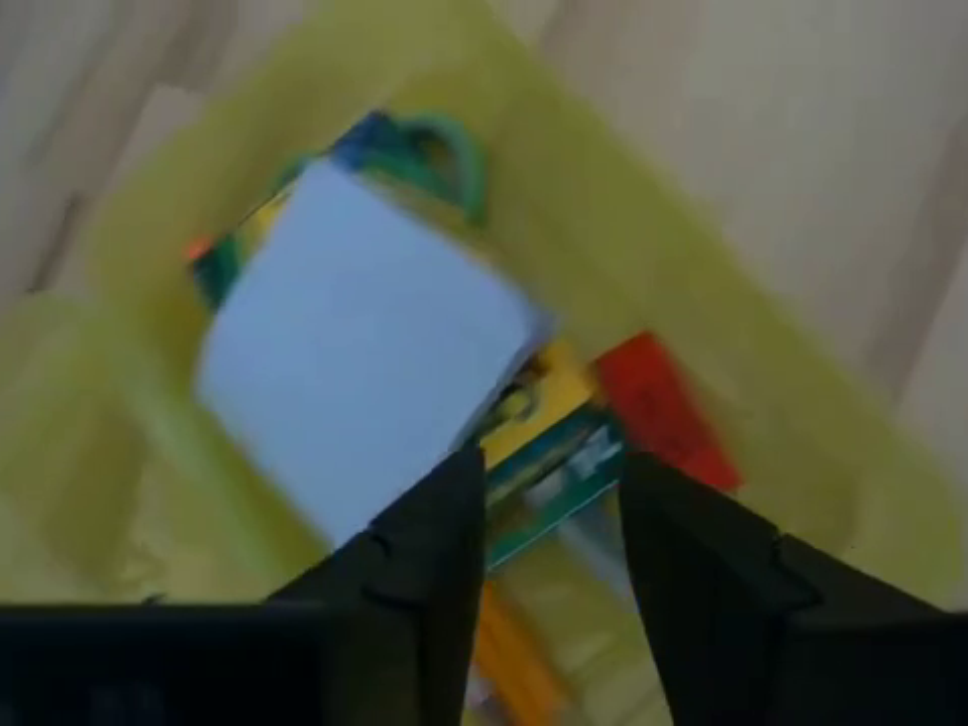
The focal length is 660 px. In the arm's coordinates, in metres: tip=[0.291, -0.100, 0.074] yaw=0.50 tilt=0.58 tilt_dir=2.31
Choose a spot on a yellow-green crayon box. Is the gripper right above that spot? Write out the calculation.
Yellow-green crayon box: pixel (547, 454)
Going straight down, the gripper lands at: (580, 492)
Offset right in the image ≈ -0.007 m
Offset up in the image ≈ 0.010 m
Image right, in the arm's axes = (cos(yaw), sin(yaw)) = (cos(0.50), sin(0.50)) = (0.878, 0.479)
Image up, in the arm's axes = (-sin(yaw), cos(yaw)) = (-0.479, 0.878)
Move = offset right × image right + offset up × image up = -0.007 × (0.878, 0.479) + 0.010 × (-0.479, 0.878) = (-0.011, 0.005) m
Target = tip + move = (0.291, -0.100) + (-0.011, 0.005) = (0.280, -0.095) m
Length of the move = √((-0.011)² + 0.005²) = 0.012 m
Lined up (within 0.02 m)? 0.012 < 0.02, so yes
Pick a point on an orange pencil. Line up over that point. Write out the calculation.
Orange pencil: pixel (507, 666)
Going straight down, the gripper lands at: (580, 492)
Offset right in the image ≈ -0.022 m
Offset up in the image ≈ -0.048 m
Image right, in the arm's axes = (cos(yaw), sin(yaw)) = (cos(0.50), sin(0.50)) = (0.878, 0.479)
Image up, in the arm's axes = (-sin(yaw), cos(yaw)) = (-0.479, 0.878)
Move = offset right × image right + offset up × image up = -0.022 × (0.878, 0.479) + (-0.048) × (-0.479, 0.878) = (0.004, -0.053) m
Target = tip + move = (0.291, -0.100) + (0.004, -0.053) = (0.295, -0.153) m
Length of the move = √(0.004² + (-0.053)²) = 0.053 m
Lined up before moving (within 0.02 m)? 0.053 ≥ 0.02, so no
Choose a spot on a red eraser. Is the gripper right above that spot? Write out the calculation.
Red eraser: pixel (658, 406)
Going straight down, the gripper lands at: (580, 492)
Offset right in the image ≈ 0.023 m
Offset up in the image ≈ 0.023 m
Image right, in the arm's axes = (cos(yaw), sin(yaw)) = (cos(0.50), sin(0.50)) = (0.878, 0.479)
Image up, in the arm's axes = (-sin(yaw), cos(yaw)) = (-0.479, 0.878)
Move = offset right × image right + offset up × image up = 0.023 × (0.878, 0.479) + 0.023 × (-0.479, 0.878) = (0.009, 0.031) m
Target = tip + move = (0.291, -0.100) + (0.009, 0.031) = (0.300, -0.069) m
Length of the move = √(0.009² + 0.031²) = 0.032 m
Lined up (within 0.02 m)? 0.032 ≥ 0.02, so no
